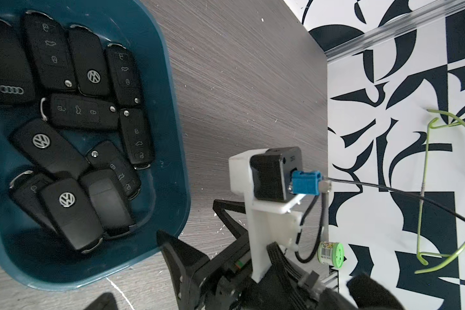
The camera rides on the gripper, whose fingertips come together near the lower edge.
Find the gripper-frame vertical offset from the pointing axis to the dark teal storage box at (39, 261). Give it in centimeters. 4.4 centimeters down
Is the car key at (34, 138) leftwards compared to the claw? Yes
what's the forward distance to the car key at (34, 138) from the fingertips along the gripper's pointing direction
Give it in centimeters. Approximately 12.4 centimeters
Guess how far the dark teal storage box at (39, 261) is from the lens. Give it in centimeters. Approximately 17.4 centimeters
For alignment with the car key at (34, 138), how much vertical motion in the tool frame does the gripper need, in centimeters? 3.5 centimeters up
